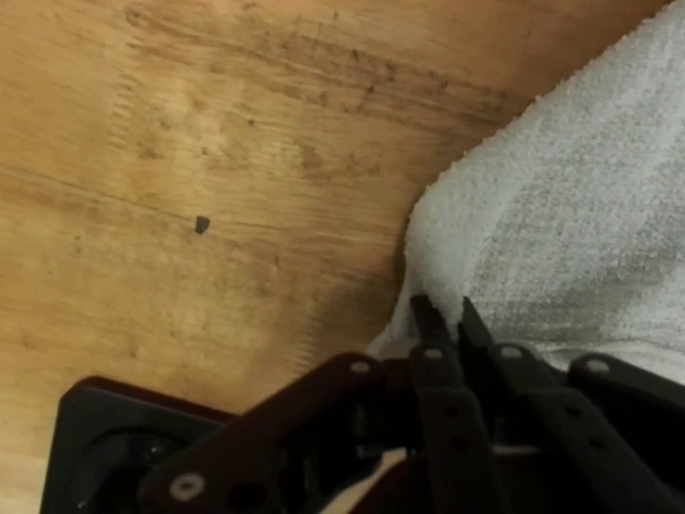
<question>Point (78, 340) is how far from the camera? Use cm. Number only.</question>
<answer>19.2</answer>
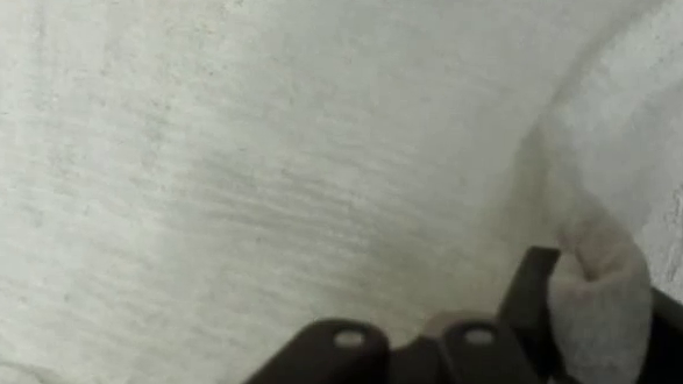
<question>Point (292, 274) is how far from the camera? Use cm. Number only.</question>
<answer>23.7</answer>
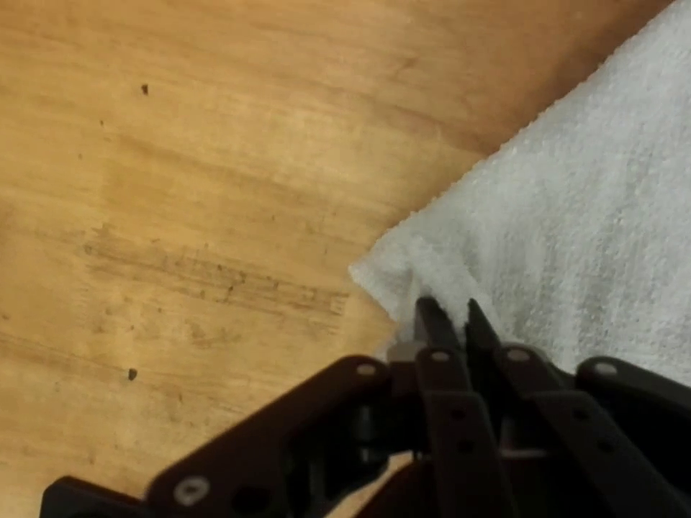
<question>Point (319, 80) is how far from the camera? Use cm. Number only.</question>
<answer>24.1</answer>
